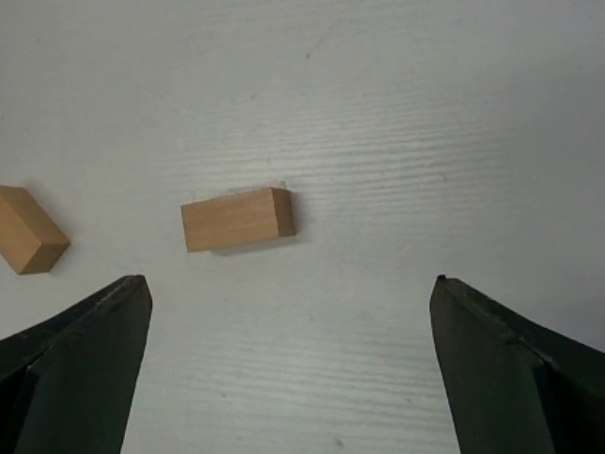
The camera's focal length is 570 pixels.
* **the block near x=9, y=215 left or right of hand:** left
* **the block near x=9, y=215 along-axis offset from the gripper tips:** 12.5 cm
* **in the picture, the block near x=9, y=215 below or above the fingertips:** above
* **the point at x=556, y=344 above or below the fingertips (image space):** below
